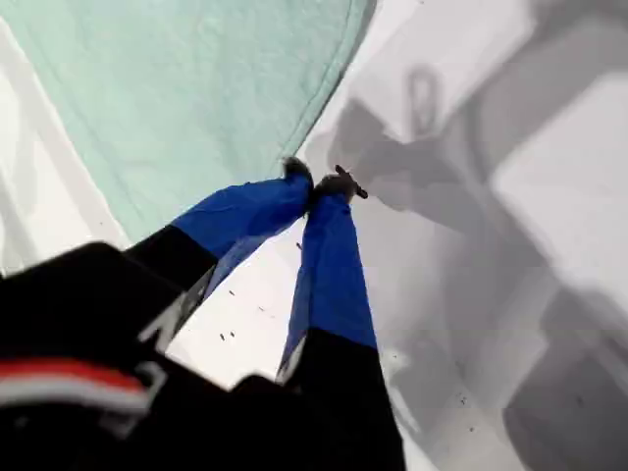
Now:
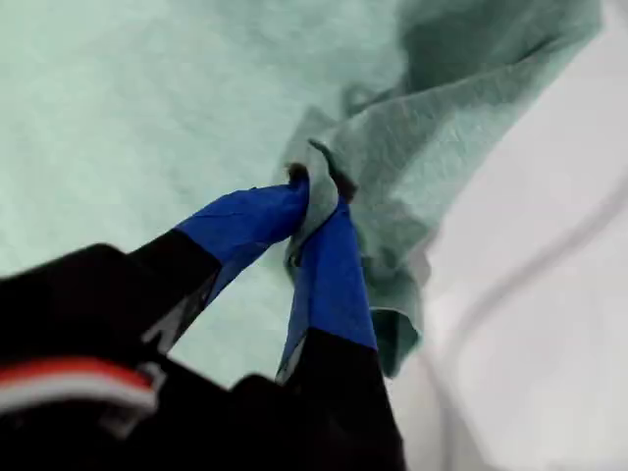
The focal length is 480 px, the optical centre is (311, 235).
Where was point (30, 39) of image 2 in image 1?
out of view
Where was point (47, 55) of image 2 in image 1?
out of view
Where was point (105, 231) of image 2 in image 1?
[80, 20]
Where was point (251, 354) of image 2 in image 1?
[243, 118]
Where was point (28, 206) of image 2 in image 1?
[30, 35]
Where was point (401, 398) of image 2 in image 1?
[438, 94]
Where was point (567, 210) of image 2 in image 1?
out of view
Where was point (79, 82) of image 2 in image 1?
out of view
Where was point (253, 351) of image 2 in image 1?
[244, 113]
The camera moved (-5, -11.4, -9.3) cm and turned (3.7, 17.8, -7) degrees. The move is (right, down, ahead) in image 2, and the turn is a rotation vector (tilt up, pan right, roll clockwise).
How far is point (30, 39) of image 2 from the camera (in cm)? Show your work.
Same point in image 1: out of view, so can't triangulate
Depth by eye ≈ 31.1 cm
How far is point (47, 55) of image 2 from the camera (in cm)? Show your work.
Same point in image 1: out of view, so can't triangulate
Depth by eye ≈ 30.7 cm
